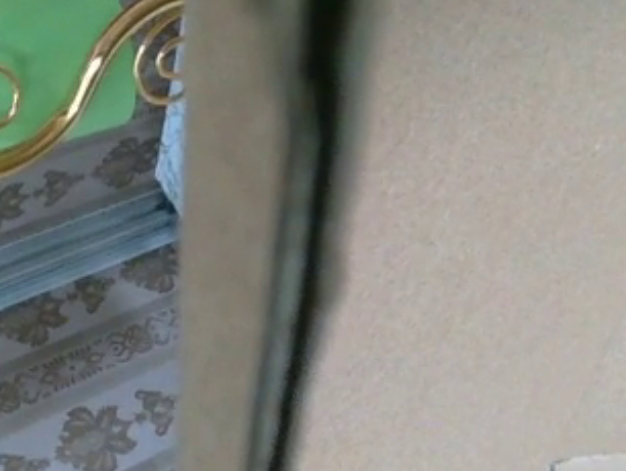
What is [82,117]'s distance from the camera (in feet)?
1.096

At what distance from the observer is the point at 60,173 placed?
2.267ft

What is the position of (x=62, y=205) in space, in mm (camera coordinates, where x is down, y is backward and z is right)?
(-28, -726, -233)

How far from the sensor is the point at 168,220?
2.647 feet

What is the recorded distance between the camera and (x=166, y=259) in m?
0.801

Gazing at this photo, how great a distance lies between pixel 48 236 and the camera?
737mm

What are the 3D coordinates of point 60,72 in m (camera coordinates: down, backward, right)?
(-0.065, -0.315, -0.101)

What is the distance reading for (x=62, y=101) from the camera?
0.319 m

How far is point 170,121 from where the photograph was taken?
689 millimetres

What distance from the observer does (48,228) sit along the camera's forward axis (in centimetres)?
73.8

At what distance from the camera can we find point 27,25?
30.9 cm
